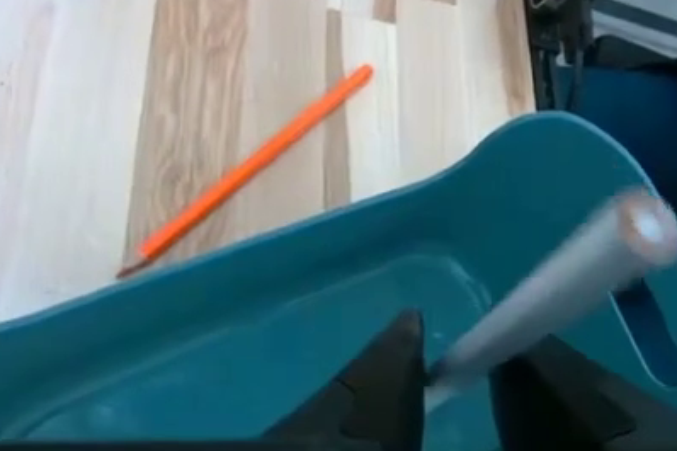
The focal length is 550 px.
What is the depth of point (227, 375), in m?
0.252
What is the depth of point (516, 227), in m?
0.266
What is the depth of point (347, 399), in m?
0.067
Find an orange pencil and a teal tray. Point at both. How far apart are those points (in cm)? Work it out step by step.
Orange pencil: at (160, 240), depth ~ 25.4 cm
Teal tray: at (189, 351), depth ~ 24.9 cm
Difference across the image ~ 5.2 cm
Depth difference = 25.4 - 24.9 = 0.5 cm
Straight-line distance = sqrt(difference across the image**2 + depth difference**2) = sqrt(5.2**2 + 0.5**2) = 5.2 cm
